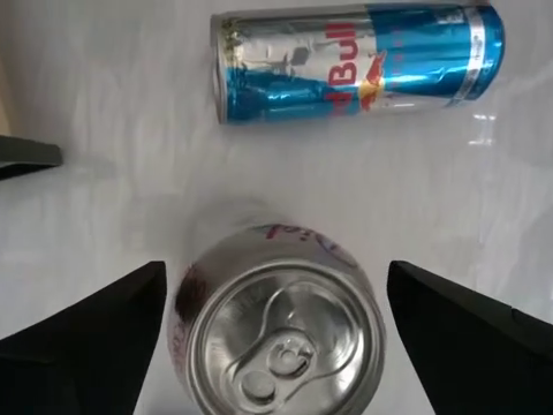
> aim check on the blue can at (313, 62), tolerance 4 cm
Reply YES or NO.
NO
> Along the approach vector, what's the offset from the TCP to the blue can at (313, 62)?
7.7 cm forward.
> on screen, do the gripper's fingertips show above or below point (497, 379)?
In the photo, the gripper's fingertips are above point (497, 379).
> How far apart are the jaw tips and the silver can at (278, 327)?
Around 1.7 cm to the silver can at (278, 327).
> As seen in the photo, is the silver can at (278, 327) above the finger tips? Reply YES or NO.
NO.
